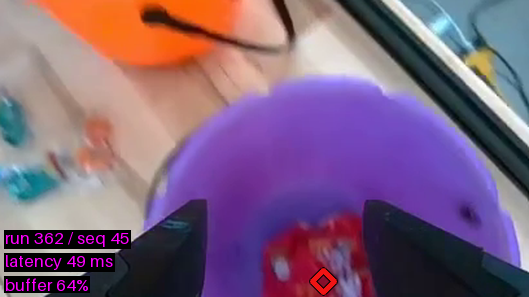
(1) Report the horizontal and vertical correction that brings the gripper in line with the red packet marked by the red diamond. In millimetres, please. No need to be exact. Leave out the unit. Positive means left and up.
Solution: [-34, -124]
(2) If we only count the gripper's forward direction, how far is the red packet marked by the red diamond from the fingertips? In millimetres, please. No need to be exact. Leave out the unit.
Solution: 135
